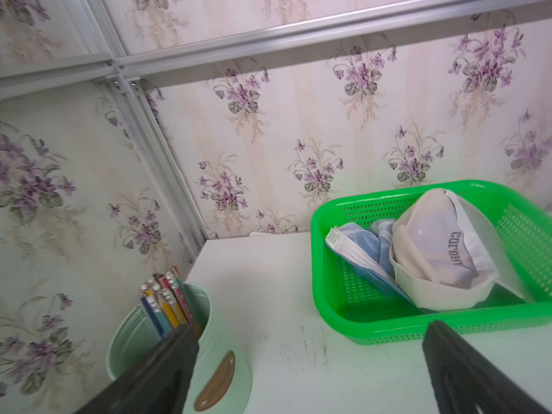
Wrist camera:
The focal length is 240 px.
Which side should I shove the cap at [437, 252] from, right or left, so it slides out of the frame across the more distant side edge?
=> right
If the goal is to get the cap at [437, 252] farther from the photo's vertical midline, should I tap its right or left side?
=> left
